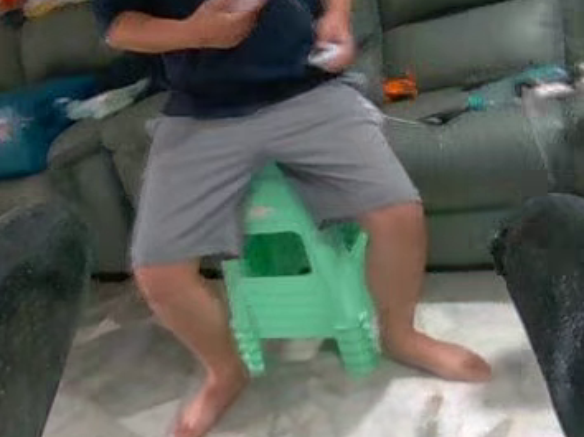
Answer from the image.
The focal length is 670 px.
<question>point (x=348, y=408) or point (x=563, y=337) nearer to camera</question>
<answer>point (x=563, y=337)</answer>
<question>How far is point (x=330, y=66) from me, looking through this camera, in centimetres?</question>
<answer>116.5 cm</answer>
<question>depth from camera for point (x=277, y=200)
Report lengths in centimetres.</question>
<answer>129.0 cm</answer>
